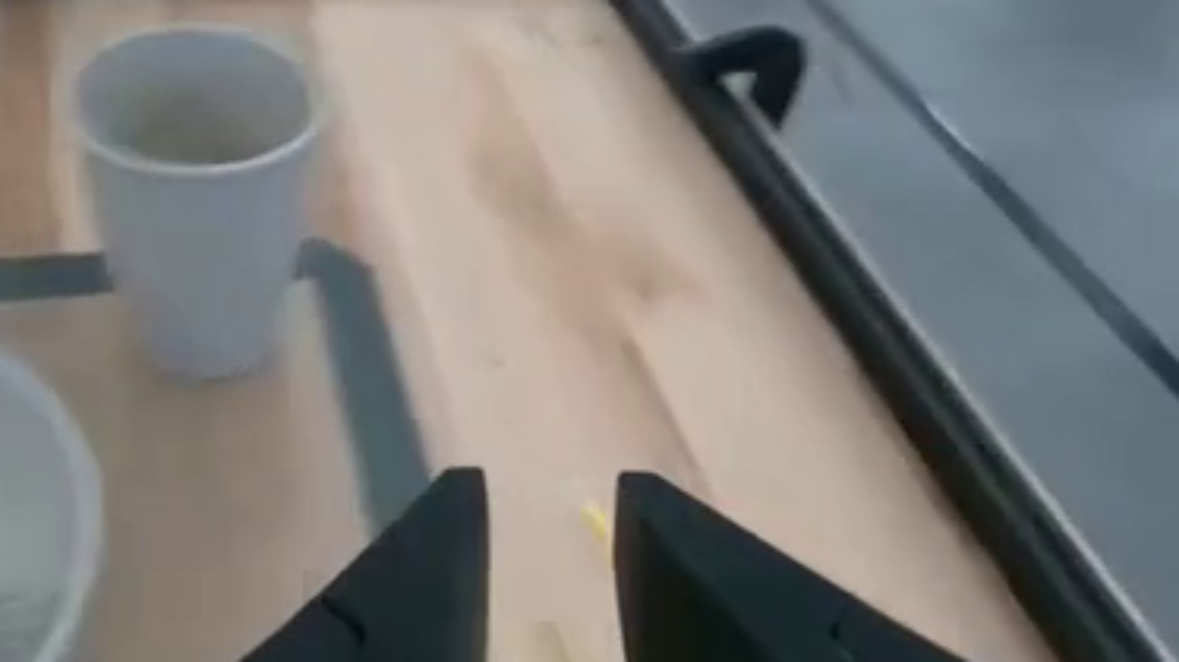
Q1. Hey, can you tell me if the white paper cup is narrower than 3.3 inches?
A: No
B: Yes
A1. B

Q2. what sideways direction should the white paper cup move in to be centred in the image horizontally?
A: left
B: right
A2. B

